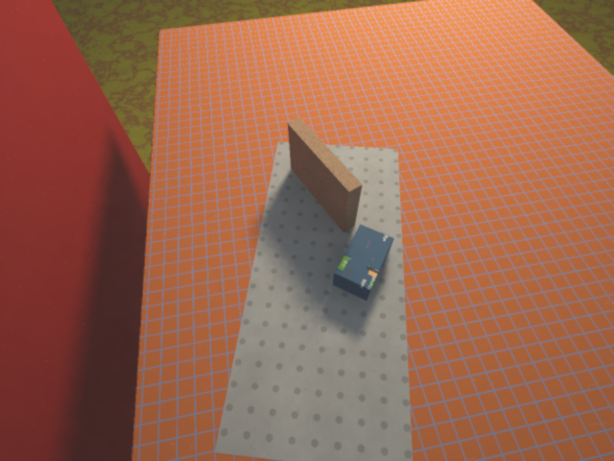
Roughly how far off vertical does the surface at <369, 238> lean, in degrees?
90
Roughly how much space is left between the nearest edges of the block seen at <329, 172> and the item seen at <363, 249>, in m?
0.02
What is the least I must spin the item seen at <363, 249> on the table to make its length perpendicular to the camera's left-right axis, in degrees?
29
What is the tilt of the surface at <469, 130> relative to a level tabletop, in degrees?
0
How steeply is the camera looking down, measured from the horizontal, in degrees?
57
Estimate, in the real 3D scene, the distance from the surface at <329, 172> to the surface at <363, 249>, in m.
0.11
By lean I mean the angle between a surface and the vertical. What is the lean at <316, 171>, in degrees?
0
